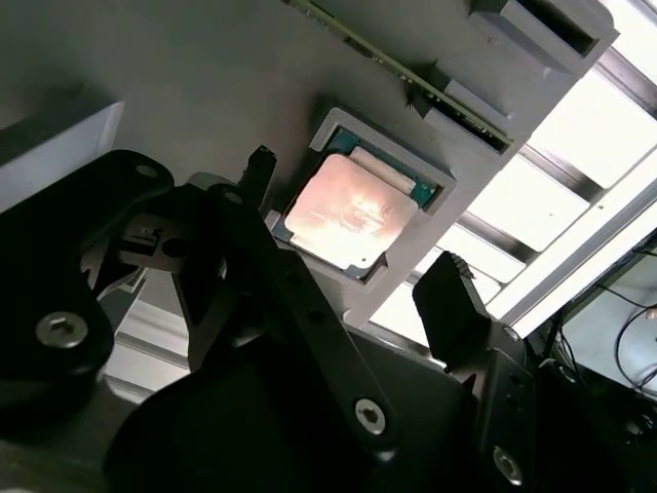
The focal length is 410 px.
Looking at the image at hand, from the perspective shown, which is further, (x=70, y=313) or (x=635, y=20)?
(x=635, y=20)

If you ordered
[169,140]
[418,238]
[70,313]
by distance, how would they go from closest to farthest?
[70,313] < [169,140] < [418,238]

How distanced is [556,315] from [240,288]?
110.2 centimetres

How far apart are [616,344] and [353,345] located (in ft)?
4.84

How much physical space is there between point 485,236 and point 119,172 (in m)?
0.16

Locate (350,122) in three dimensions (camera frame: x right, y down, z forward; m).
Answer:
(0.008, -0.043, 0.145)

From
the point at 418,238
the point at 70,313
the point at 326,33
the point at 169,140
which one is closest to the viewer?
the point at 70,313

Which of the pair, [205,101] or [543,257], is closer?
[205,101]

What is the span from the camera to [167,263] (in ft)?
0.33

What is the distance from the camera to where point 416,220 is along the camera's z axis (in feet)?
0.58

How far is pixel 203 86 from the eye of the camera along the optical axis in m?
0.15

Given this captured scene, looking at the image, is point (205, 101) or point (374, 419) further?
point (205, 101)

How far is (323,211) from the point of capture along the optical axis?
16.1 cm

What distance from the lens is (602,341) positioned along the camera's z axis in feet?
4.00

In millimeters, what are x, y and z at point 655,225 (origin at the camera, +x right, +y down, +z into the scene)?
(155, -9, 190)

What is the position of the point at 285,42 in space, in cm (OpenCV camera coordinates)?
(-1.4, -7.0, 14.1)

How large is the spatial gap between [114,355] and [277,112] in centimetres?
17.6

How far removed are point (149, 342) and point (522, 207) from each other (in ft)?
0.69

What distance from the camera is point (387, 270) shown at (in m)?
0.19

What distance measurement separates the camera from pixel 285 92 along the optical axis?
151mm

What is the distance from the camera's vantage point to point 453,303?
0.440 feet

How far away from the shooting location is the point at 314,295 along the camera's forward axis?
0.276 ft

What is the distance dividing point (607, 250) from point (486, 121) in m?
0.12
